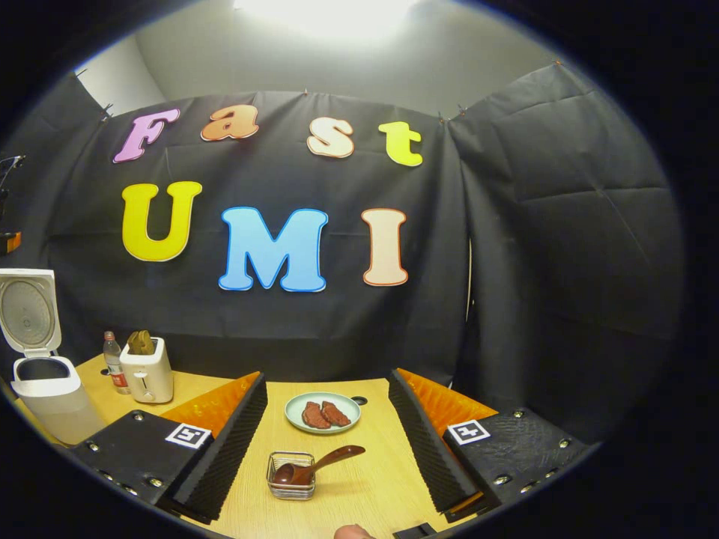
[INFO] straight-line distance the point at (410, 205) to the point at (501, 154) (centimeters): 49.1
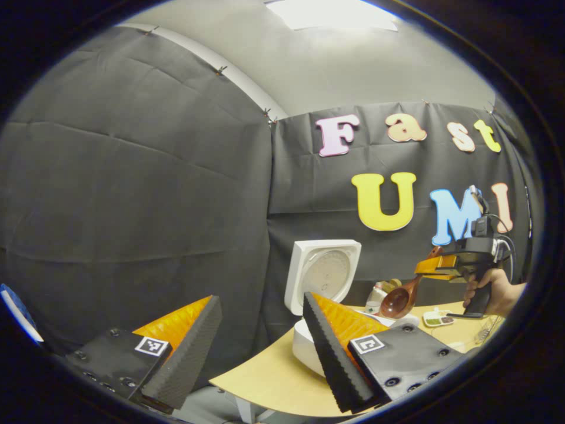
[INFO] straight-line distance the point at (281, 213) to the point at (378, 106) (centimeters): 109.1
